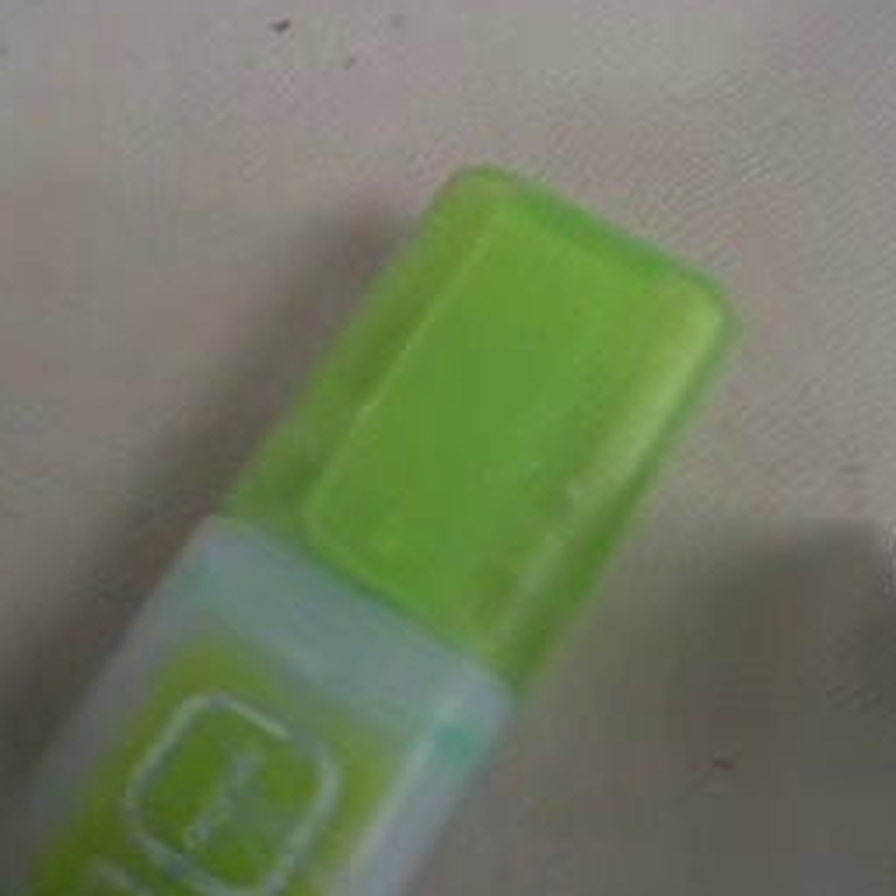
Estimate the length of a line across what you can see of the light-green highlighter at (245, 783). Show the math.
True size ≈ 2.3 cm
Edge pixels: (92, 691), (407, 880)
Size in pixels = √((407 - 92)² + (880 - 691)²) = 367 px
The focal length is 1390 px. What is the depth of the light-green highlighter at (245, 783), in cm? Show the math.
Depth = focal length × true size / size in pixels = 1390 × 2.3 / 367 = 8.7 cm
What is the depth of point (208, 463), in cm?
10.8
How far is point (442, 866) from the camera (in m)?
0.096
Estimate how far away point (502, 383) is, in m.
0.093
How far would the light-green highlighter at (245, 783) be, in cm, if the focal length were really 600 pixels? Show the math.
Depth = focal length × true size / size in pixels = 600 × 2.3 / 367 = 3.8 cm
